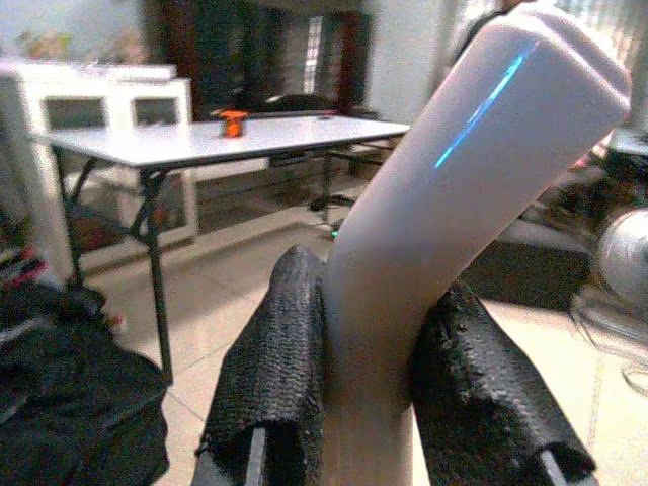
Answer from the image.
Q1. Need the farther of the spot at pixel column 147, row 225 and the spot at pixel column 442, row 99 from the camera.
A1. The spot at pixel column 147, row 225.

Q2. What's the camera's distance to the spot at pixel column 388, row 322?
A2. ~7.2 cm.

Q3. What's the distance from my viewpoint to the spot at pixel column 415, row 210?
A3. ~6.4 cm.

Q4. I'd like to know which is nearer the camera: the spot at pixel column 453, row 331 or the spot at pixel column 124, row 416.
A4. The spot at pixel column 453, row 331.

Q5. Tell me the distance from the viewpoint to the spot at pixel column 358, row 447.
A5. ~8.1 cm.

